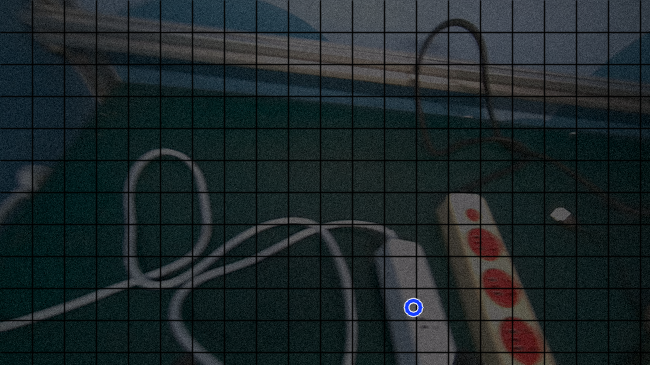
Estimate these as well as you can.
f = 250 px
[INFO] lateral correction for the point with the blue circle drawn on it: right
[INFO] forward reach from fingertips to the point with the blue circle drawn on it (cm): 9
